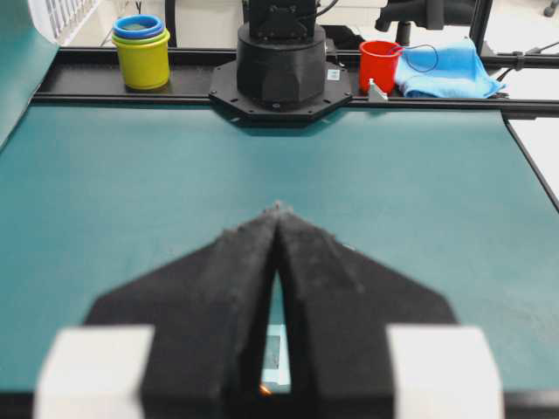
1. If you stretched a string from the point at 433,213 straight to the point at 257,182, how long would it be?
~188mm
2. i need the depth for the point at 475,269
~494mm
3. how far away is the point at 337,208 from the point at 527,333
~214mm
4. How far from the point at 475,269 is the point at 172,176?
~326mm
